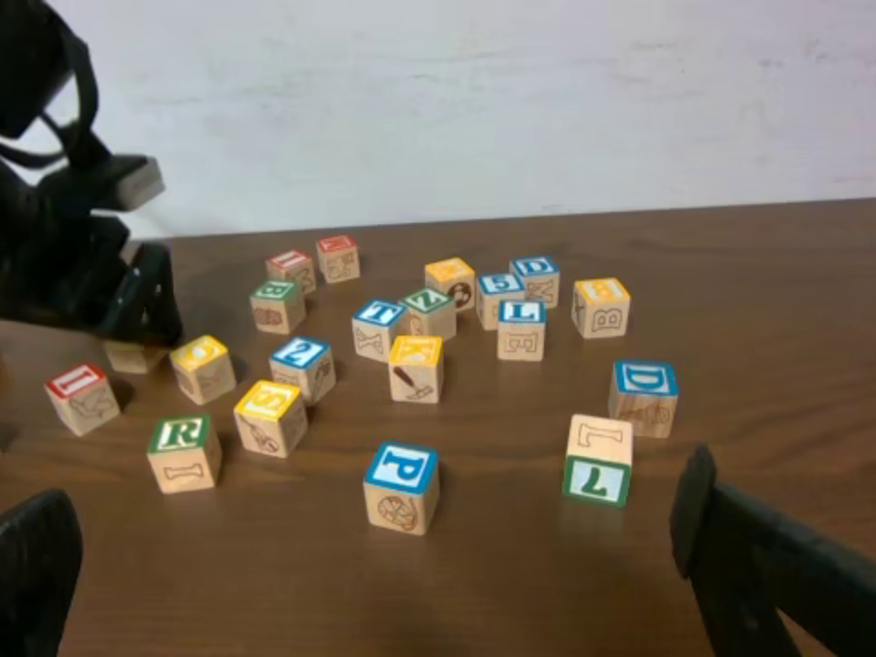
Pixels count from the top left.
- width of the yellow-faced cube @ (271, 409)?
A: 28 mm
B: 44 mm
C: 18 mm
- B
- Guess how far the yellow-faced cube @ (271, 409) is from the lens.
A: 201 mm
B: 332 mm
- B
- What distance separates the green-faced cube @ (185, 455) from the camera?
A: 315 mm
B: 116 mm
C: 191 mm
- A
